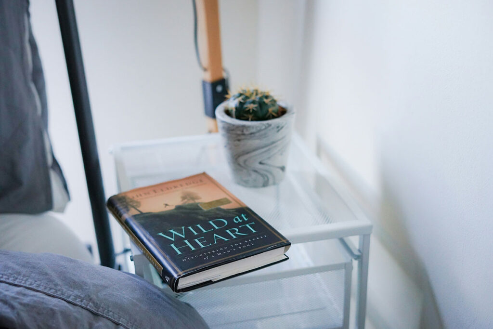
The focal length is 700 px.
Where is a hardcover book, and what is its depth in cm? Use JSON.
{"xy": [197, 231], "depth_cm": 83.8}
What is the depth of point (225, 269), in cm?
78.8
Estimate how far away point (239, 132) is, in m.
0.964
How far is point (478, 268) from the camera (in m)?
0.783
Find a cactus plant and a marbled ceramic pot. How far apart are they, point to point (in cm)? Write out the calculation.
Cactus plant: pixel (252, 105), depth ≈ 96.8 cm
Marbled ceramic pot: pixel (255, 147), depth ≈ 97.7 cm
Difference across the image ≈ 5.8 cm
Depth difference = 97.7 - 96.8 = 0.9 cm
Straight-line distance = √(difference across the image² + depth difference²) = √(5.8² + 0.9²) = 5.9 cm
